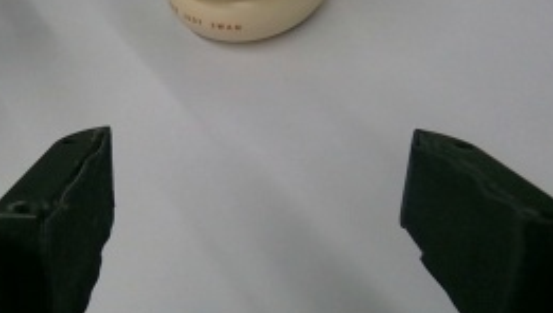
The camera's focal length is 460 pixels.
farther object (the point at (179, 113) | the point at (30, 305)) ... the point at (179, 113)
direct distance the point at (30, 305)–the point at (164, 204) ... 6.2 inches
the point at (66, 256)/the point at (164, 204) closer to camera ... the point at (66, 256)
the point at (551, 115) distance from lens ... 9.0 inches
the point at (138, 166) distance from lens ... 9.2 inches
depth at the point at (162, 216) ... 8.6 inches
